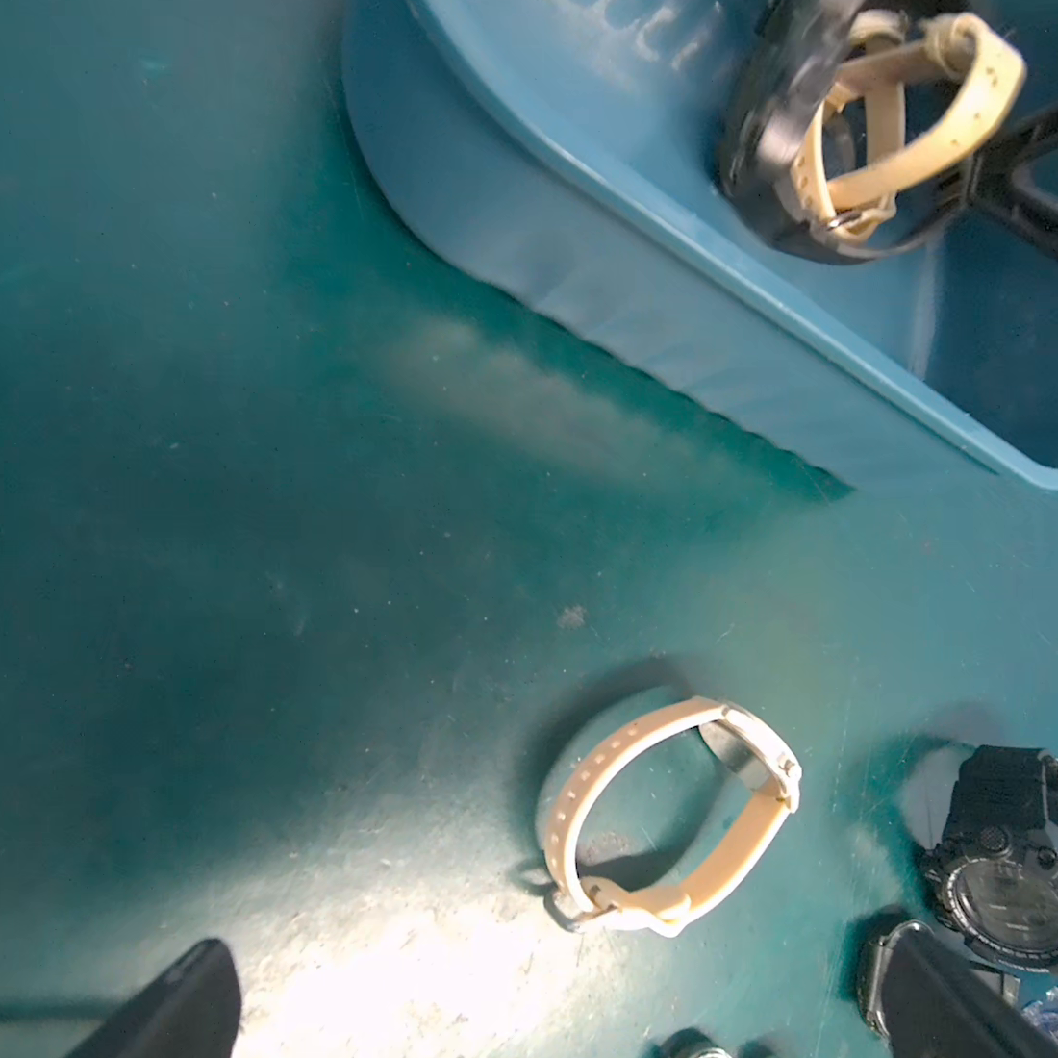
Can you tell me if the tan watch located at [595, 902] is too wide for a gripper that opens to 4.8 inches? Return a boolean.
false
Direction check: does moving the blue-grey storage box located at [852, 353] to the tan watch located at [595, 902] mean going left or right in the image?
left
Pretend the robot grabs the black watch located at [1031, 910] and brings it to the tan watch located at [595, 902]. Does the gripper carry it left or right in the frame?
left
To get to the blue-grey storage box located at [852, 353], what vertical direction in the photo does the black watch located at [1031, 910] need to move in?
up
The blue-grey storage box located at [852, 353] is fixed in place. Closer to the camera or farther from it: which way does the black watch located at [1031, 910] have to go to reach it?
closer
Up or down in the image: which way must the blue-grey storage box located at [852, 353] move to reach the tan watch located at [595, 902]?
down
